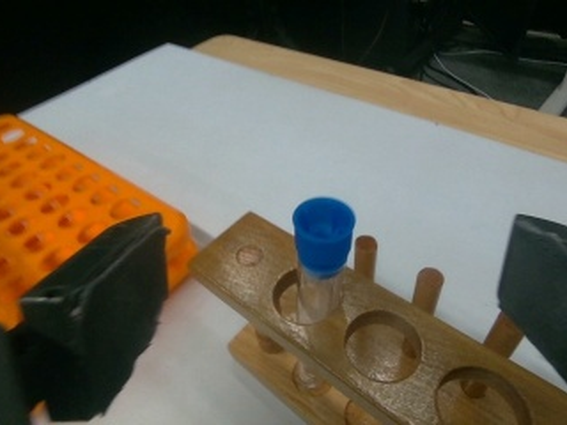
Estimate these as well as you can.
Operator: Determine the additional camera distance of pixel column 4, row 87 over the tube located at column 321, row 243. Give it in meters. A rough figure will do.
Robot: around 0.90 meters
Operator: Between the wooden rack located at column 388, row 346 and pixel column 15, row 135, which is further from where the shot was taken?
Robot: pixel column 15, row 135
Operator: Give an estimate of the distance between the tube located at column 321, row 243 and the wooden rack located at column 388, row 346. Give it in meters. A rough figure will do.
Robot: around 0.05 meters
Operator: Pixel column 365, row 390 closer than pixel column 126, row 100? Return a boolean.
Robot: true
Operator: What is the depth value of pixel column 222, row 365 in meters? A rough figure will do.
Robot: around 0.21 meters
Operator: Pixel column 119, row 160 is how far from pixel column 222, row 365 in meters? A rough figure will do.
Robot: around 0.23 meters
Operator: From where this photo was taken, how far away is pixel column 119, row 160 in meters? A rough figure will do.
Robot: around 0.36 meters
